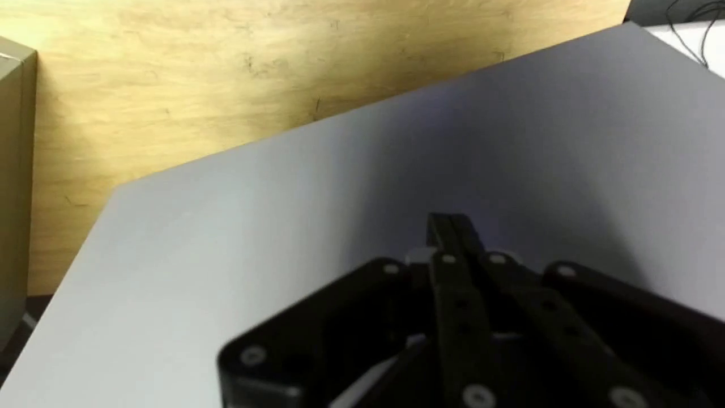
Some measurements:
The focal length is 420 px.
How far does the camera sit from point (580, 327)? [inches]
3in

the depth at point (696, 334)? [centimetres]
10cm

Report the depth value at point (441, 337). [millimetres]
85mm

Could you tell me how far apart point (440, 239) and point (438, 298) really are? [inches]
2in

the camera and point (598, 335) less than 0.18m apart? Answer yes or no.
Yes

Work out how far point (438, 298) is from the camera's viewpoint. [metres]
0.10m

